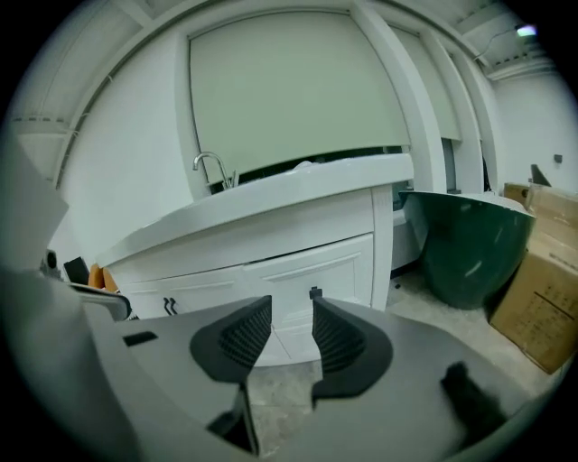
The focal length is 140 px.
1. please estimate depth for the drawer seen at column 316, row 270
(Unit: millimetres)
289 millimetres
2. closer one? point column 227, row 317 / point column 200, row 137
point column 227, row 317
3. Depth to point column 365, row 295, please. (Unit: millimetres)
324 millimetres
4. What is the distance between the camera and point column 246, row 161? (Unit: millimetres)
819 millimetres
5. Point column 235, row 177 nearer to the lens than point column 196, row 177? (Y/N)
Y
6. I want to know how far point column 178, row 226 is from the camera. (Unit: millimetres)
211 millimetres
